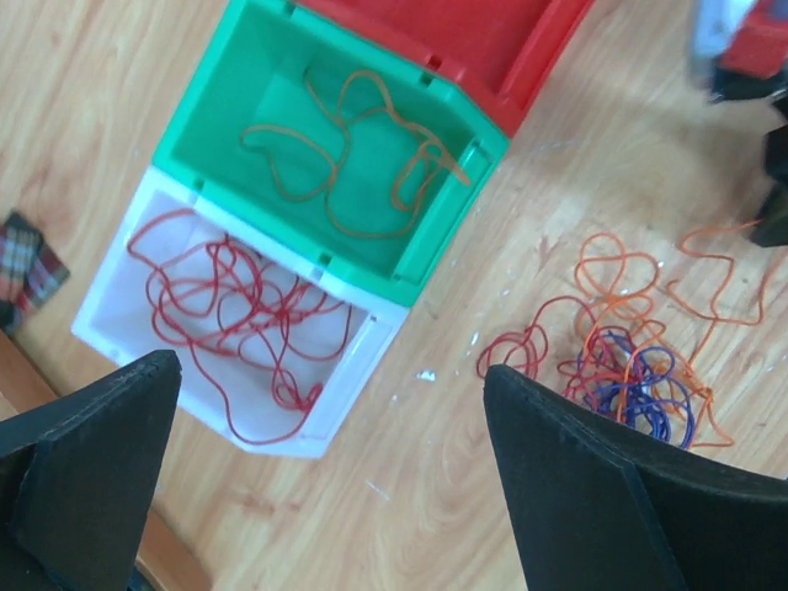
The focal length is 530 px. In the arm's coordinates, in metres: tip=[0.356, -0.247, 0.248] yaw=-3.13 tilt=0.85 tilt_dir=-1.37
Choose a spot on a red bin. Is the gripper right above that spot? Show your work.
Red bin: at (486, 42)
Going straight down, the gripper lands at: (398, 317)
Offset right in the image ≈ 0.052 m
Offset up in the image ≈ 0.181 m
Image right, in the arm's axes = (cos(yaw), sin(yaw)) = (cos(-3.13), sin(-3.13)) = (-1.000, -0.012)
Image up, in the arm's axes = (-sin(yaw), cos(yaw)) = (0.012, -1.000)
Move = offset right * image right + offset up * image up = 0.052 * (-1.000, -0.012) + 0.181 * (0.012, -1.000) = (-0.050, -0.182) m
Goal = tip + move = (0.356, -0.247) + (-0.050, -0.182) = (0.306, -0.429) m
Distance to move = sqrt((-0.050)^2 + (-0.182)^2) = 0.189 m
Lined up (within 0.02 m)? 0.189 >= 0.02, so no
